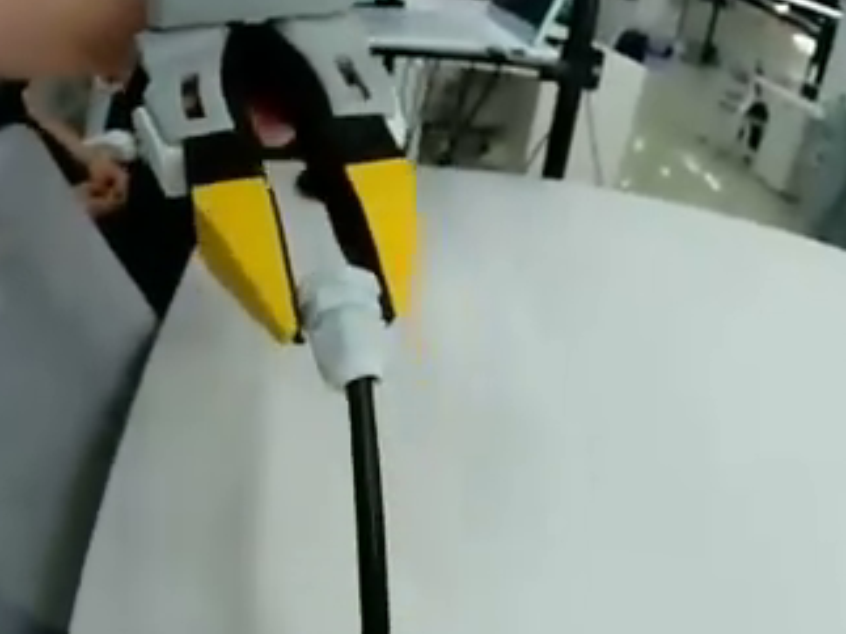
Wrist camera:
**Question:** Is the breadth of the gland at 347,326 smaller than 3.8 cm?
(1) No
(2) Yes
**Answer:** 2

